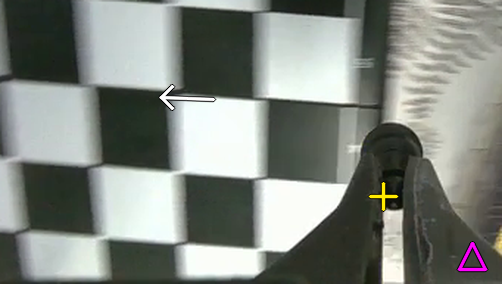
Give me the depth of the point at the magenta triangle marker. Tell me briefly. Somewhere near 8 centimeters.
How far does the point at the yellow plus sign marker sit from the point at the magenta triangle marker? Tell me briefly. Straight line: 3 centimeters.
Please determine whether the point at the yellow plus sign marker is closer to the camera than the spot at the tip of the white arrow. Yes
